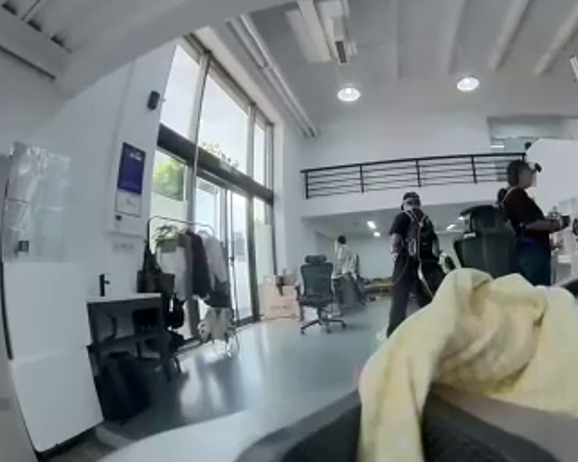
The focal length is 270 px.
How far do you reckon the surface at (283,234) is from the surface at (161,62)?
Around 396 cm.

Distance of the surface at (177,331) from the lens?
Around 336 cm.

closer to camera: the surface at (191,292) or the surface at (546,96)?
The surface at (191,292).

Determine the distance from the surface at (177,331) to the surface at (227,322).
Around 66 cm.

Verify: the surface at (161,62) has smaller depth from the camera than the surface at (283,234).
Yes.

